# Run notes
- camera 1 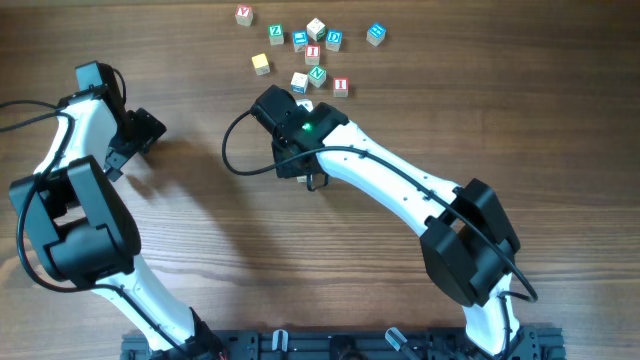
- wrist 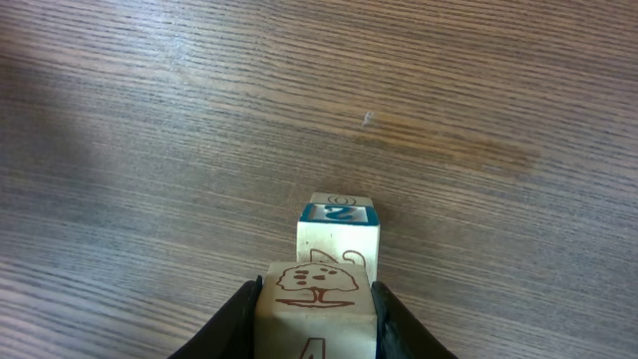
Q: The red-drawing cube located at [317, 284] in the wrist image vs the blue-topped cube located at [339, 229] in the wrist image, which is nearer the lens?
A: the red-drawing cube
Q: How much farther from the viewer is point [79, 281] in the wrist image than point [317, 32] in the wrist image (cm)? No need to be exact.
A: around 4 cm
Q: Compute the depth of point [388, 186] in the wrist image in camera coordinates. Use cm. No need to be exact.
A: around 17 cm
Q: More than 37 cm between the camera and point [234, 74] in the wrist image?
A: no
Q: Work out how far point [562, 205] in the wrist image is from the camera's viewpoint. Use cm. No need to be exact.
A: around 16 cm
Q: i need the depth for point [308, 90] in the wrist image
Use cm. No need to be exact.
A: around 17 cm
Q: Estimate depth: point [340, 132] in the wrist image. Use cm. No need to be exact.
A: around 17 cm
